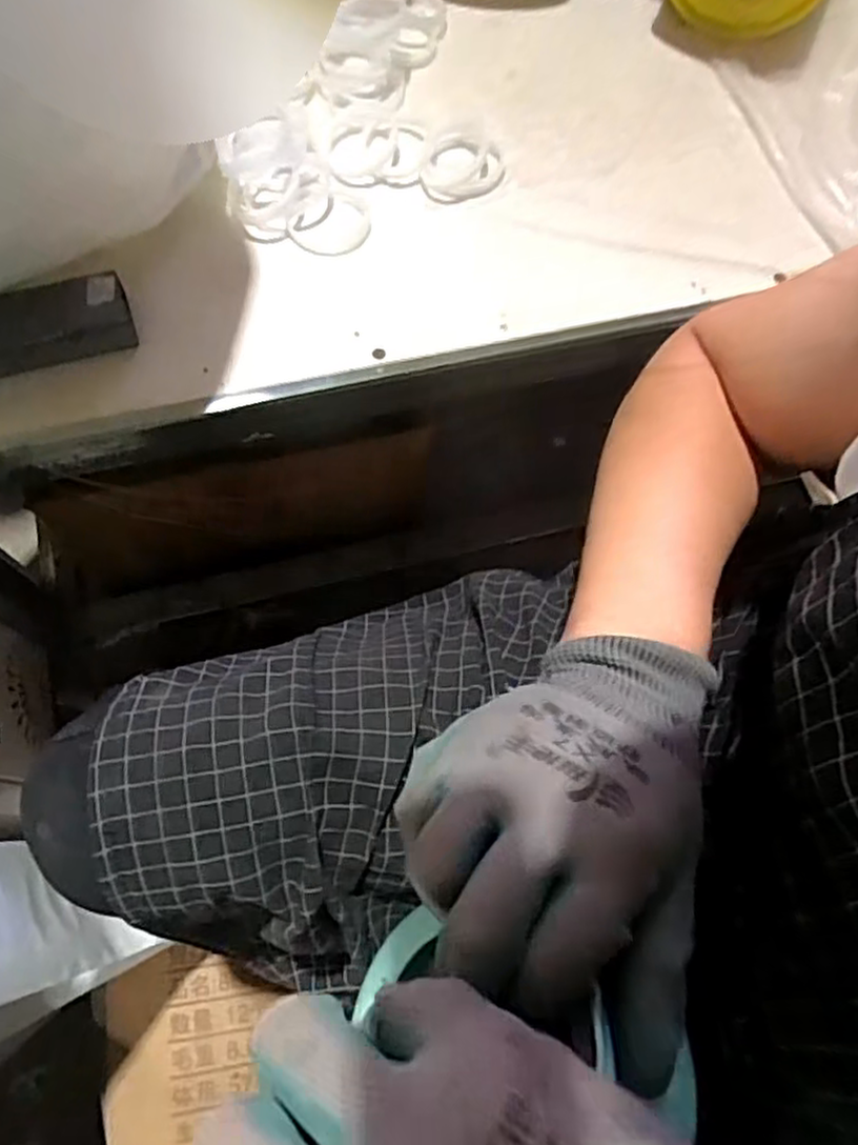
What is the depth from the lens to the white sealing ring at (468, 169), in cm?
61.7
